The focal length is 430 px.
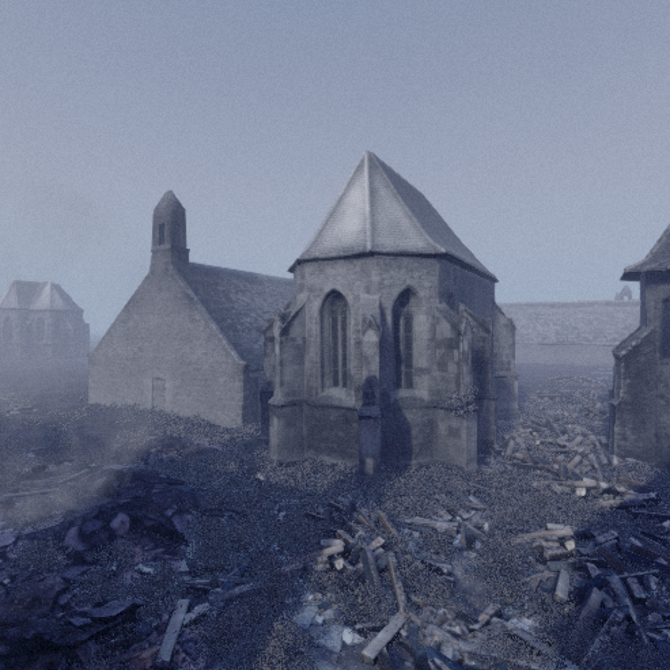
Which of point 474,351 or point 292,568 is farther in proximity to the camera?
point 474,351

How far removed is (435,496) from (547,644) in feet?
19.6

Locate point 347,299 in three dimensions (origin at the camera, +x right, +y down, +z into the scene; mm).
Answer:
(392, -1261, 15229)

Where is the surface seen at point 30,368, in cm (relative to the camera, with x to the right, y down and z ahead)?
(-3627, 399, 4992)

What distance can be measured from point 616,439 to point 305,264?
13478 mm

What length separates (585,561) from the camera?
9.00 metres

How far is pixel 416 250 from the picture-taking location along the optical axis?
1524 centimetres

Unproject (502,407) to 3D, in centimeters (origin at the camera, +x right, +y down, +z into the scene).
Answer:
(892, 383, 2411)

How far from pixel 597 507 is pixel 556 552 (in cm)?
341

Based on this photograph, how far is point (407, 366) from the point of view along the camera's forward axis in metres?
15.8

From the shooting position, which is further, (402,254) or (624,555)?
(402,254)

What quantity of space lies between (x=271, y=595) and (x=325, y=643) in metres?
1.23

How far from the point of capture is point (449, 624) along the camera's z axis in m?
7.52

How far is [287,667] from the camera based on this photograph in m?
6.58

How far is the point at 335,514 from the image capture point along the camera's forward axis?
439 inches

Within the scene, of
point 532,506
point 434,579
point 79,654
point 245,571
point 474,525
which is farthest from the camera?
point 532,506

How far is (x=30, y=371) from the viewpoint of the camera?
154 feet

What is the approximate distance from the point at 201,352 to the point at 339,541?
15.6 meters

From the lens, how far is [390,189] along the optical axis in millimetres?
16932

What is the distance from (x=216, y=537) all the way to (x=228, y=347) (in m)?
13.2

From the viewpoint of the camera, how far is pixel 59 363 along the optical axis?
57.6 metres

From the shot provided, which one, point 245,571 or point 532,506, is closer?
point 245,571

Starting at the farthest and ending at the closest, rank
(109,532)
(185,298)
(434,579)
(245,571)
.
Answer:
(185,298) > (109,532) > (245,571) > (434,579)
